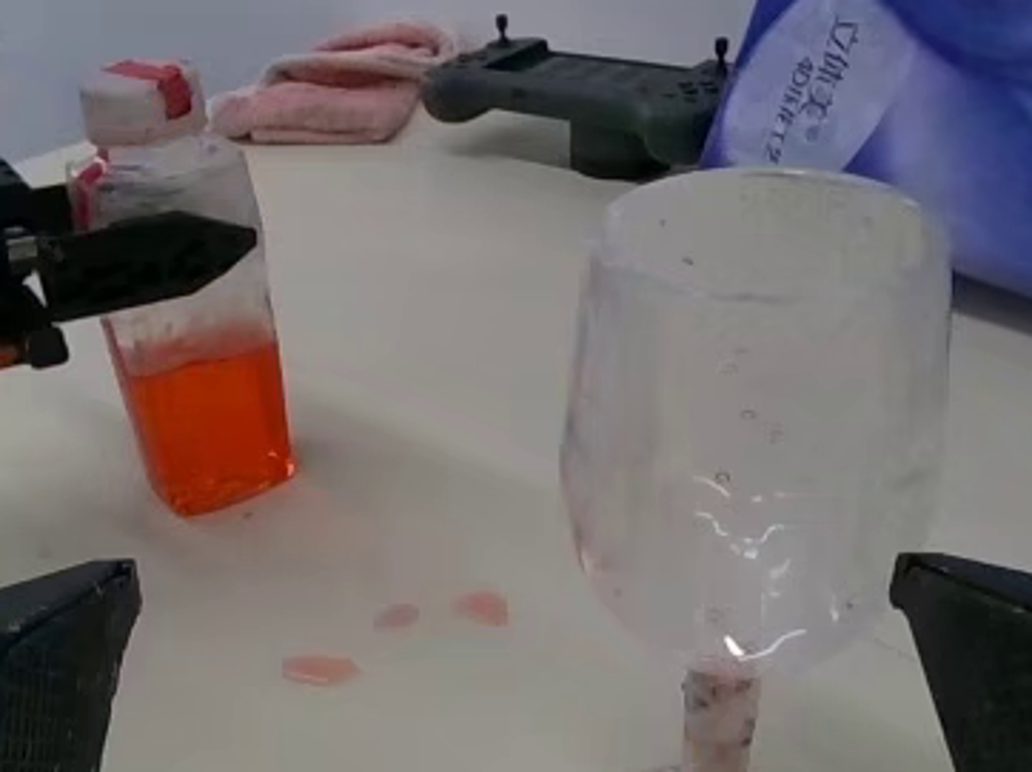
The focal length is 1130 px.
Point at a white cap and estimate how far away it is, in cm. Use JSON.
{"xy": [138, 103], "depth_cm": 37.9}
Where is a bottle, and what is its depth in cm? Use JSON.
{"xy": [200, 354], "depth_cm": 41.5}
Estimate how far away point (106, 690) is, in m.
0.096
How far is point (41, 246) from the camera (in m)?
0.364
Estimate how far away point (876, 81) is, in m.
0.535
